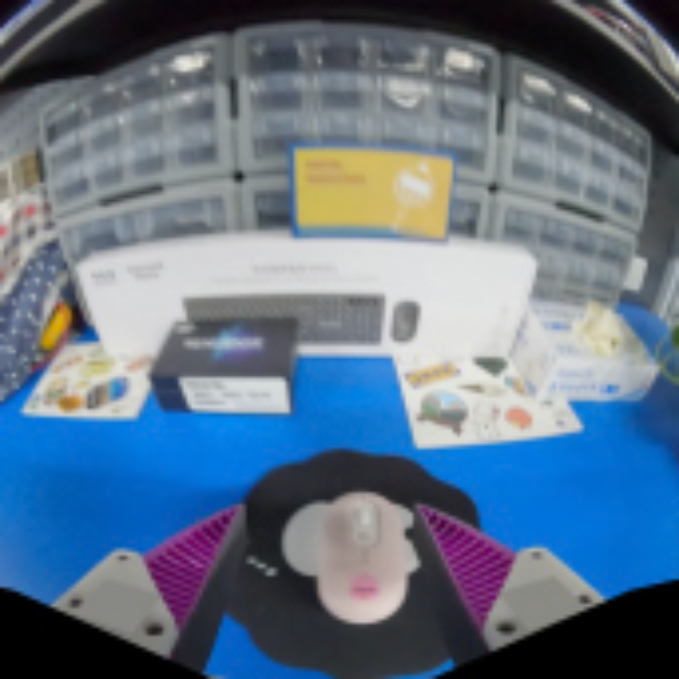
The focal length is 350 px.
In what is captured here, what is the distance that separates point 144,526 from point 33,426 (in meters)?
0.239

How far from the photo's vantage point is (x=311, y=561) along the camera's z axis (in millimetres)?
212

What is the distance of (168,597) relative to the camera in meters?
0.069

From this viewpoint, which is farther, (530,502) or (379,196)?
(379,196)

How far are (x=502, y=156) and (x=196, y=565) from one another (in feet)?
1.459

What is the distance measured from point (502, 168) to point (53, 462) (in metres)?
0.601

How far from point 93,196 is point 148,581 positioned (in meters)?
0.461

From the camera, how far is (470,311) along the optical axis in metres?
0.375

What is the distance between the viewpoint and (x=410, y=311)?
0.375 m

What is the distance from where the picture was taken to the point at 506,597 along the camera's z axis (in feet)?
0.218

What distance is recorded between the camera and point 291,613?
0.178 meters

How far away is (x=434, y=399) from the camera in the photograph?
353mm

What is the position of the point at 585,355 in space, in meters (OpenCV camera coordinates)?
(0.279, 0.009, 0.319)

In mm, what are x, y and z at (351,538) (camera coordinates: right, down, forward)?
(10, 134, 210)

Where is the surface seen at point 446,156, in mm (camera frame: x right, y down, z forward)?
(100, -172, 281)

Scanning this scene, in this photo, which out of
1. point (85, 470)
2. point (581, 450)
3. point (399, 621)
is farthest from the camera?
point (581, 450)

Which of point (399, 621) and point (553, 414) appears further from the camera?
point (553, 414)

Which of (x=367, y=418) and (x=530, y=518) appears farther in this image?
(x=367, y=418)

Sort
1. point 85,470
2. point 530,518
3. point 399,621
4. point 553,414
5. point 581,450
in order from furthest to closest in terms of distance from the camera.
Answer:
point 553,414 > point 581,450 > point 85,470 > point 530,518 > point 399,621

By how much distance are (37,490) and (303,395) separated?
1.048 feet

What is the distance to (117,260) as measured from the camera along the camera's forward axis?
0.329 meters

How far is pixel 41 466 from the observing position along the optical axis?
0.251 metres

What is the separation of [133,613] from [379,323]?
13.93 inches
